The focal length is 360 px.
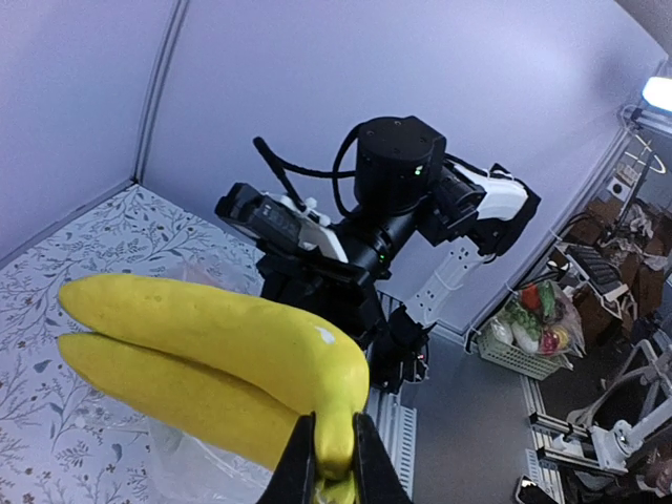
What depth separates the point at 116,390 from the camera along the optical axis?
0.134 metres

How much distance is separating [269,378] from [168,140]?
0.883 m

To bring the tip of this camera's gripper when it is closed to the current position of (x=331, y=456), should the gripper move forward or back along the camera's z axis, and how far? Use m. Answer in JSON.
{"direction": "back", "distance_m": 0.020}

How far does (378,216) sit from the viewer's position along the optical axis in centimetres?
28.8

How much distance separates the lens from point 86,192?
27.52 inches

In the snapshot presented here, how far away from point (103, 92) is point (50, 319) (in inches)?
18.27

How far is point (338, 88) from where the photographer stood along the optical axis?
27.96 inches

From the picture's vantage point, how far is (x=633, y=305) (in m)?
3.344

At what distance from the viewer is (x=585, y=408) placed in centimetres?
132.5

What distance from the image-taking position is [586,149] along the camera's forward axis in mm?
656

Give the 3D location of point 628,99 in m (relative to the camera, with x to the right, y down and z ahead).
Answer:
(0.672, -0.337, 0.572)

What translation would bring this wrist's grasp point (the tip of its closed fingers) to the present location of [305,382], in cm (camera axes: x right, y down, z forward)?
(-0.9, -1.1, 1.0)

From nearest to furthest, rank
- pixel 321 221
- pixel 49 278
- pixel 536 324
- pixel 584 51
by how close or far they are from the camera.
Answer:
pixel 321 221 < pixel 49 278 < pixel 584 51 < pixel 536 324

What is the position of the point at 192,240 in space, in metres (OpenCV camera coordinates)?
(-0.321, -0.015, 0.780)

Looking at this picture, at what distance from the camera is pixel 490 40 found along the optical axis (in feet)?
1.974

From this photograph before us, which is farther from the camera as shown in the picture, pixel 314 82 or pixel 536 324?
pixel 536 324

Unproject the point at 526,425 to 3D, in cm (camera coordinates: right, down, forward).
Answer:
(49.7, 45.6, 74.7)

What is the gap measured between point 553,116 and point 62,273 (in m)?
1.047

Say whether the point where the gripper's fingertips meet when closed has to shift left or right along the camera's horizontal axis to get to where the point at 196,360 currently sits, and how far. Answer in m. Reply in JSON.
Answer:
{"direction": "left", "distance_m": 0.056}

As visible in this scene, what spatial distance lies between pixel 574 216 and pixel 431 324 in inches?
17.74

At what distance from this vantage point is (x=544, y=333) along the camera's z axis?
836mm

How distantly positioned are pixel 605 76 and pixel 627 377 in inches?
49.81

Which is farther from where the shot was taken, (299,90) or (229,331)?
(299,90)

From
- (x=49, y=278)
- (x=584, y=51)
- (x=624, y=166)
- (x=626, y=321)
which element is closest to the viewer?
(x=49, y=278)

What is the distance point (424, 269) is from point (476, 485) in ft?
1.780

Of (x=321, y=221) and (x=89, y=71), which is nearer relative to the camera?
(x=321, y=221)

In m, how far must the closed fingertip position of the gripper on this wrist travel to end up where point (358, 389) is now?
0.014
